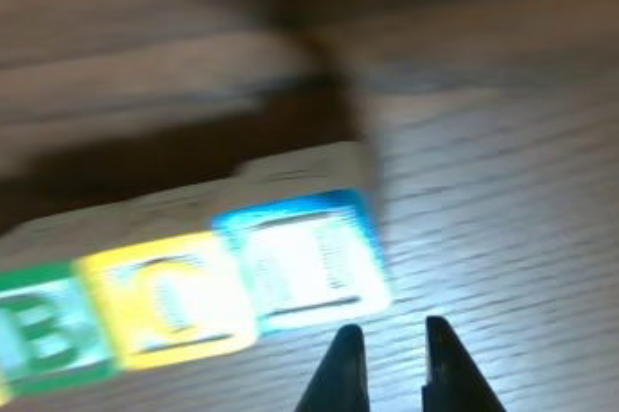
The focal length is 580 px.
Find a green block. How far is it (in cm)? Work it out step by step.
Location: (27, 307)
Opposite edges: (8, 273), (65, 387)
Size in pixels = sqrt((65 - 8)**2 + (387 - 273)**2) = 127 px
Physical size ~ 2.9 cm
Depth = focal length * physical size / size in pixels = 580 * 2.9 / 127 = 13.2 cm
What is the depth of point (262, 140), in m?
0.145
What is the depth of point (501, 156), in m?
0.147
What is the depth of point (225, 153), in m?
0.146
